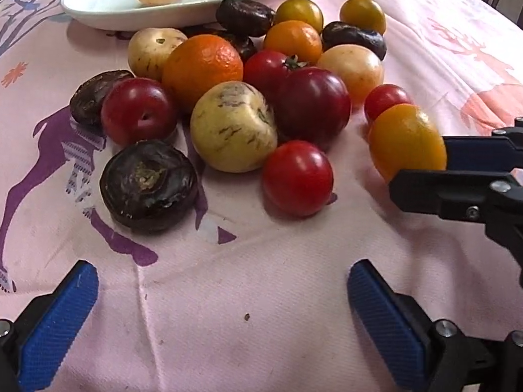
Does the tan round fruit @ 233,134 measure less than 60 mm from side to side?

yep

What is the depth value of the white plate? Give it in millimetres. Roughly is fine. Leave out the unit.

278

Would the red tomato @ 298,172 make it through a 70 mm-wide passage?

yep

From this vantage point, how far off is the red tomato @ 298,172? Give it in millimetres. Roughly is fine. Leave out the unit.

117

